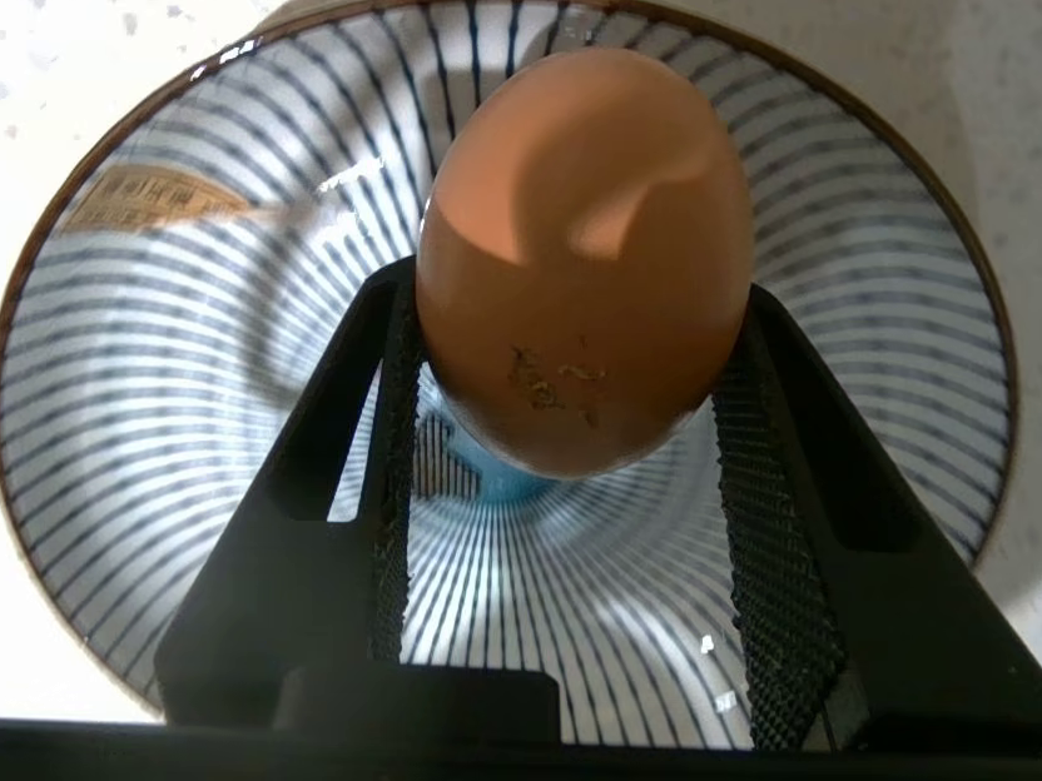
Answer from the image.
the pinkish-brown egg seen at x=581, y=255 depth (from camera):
9 centimetres.
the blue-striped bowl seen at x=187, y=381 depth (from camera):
16 centimetres.
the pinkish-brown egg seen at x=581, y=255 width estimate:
4 centimetres.
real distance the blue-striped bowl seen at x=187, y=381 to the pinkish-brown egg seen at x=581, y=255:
10 centimetres.
